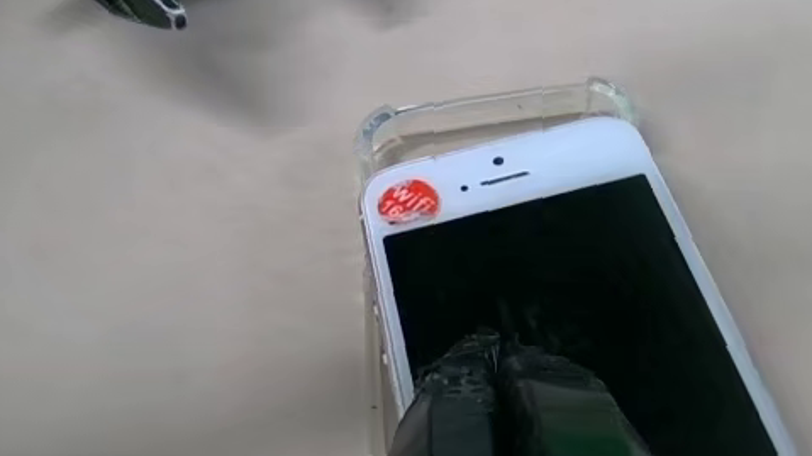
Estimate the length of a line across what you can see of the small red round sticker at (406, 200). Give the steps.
Physical size ≈ 1.2 cm
Edges: (379, 206), (437, 195)
Size in the image = sqrt((437 - 379)^2 + (206 - 195)^2) = 59 px
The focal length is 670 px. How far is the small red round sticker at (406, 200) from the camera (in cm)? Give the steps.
Distance from the camera = focal length * physical size / size in the image = 670 * 1.2 / 59 = 13.6 cm
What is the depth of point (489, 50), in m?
0.16
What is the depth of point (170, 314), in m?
0.14
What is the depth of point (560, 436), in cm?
6.7
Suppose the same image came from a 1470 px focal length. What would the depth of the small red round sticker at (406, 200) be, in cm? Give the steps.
Distance from the camera = focal length * physical size / size in the image = 1470 * 1.2 / 59 = 29.9 cm
